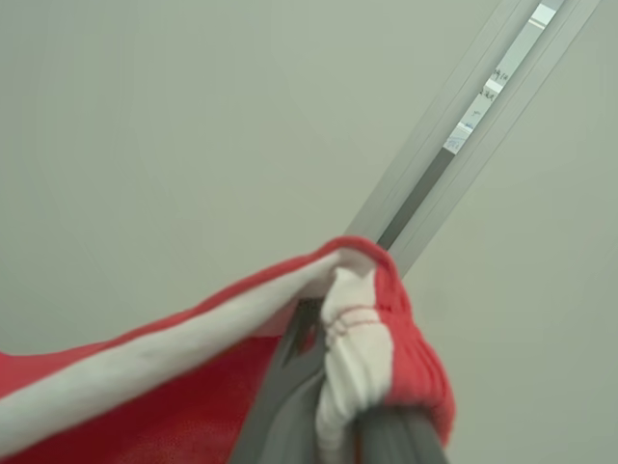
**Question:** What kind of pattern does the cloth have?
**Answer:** red with a white band

**Question:** distance camera the spot at <457, 27>
Roughly is fine. Answer in a sentence.
**Answer:** The camera is separated from the spot at <457, 27> by 48 cm.

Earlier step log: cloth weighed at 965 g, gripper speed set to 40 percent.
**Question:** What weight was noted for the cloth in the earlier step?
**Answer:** 965 g

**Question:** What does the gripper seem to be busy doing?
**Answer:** It seems to be holding up or moving a piece of cloth.

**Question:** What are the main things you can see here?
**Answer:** red and white fabric, gripper, pale surface, metallic rail

